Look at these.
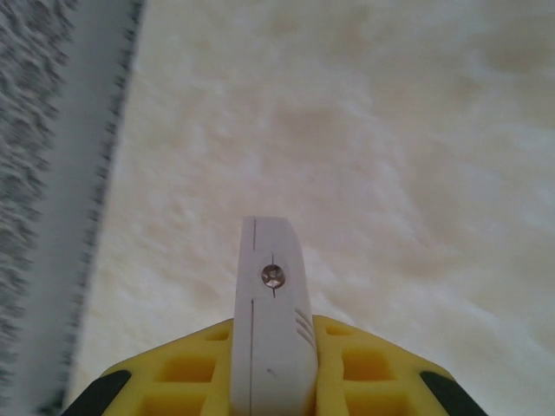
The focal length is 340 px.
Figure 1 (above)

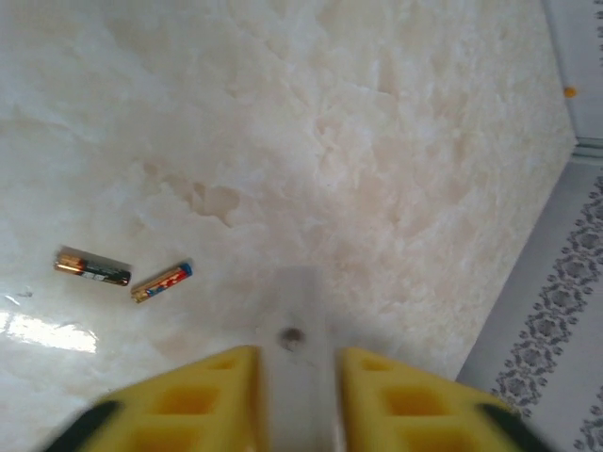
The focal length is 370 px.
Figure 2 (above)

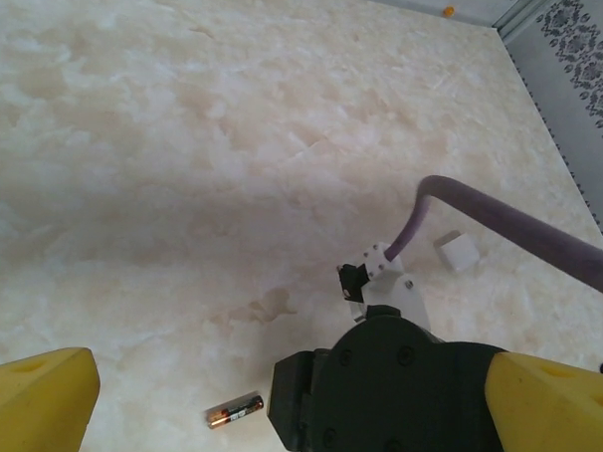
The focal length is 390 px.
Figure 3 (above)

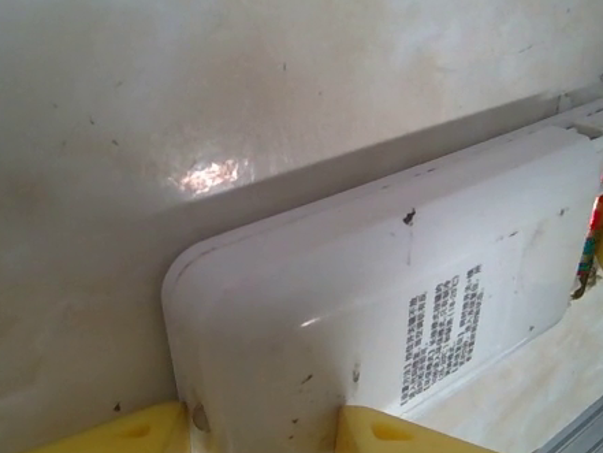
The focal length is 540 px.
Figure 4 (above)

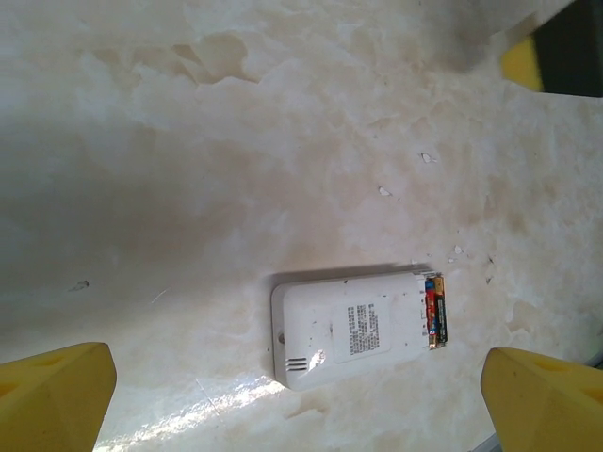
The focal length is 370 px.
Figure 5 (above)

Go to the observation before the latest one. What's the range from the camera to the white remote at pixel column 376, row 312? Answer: about 3.4 inches
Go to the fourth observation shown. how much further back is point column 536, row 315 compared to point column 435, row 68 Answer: about 0.9 inches
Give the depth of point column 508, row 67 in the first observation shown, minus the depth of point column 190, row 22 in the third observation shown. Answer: -8.6 inches
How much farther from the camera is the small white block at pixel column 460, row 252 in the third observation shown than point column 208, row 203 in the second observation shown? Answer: 7.6 inches
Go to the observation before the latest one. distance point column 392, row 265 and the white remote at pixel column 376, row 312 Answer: about 0.3 inches
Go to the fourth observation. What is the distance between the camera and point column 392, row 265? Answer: about 3.4 inches
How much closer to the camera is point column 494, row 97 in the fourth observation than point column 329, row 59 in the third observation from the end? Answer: 15.5 inches
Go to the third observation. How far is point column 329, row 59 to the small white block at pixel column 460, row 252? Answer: about 11.5 inches
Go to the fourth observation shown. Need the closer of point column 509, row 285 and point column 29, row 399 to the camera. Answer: point column 29, row 399
